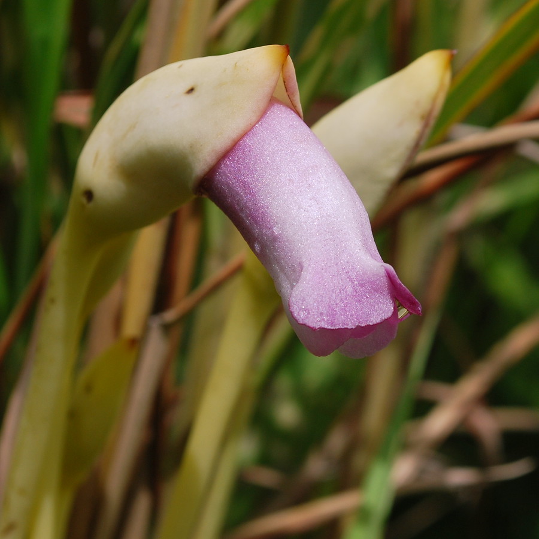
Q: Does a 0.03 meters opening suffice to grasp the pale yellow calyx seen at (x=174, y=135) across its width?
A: yep
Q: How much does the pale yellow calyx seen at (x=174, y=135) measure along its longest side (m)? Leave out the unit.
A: 0.025
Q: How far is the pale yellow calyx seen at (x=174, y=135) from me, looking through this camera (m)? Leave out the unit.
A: 0.088
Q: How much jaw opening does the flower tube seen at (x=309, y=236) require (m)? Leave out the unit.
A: 0.010
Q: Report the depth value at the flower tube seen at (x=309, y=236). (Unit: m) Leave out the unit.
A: 0.083
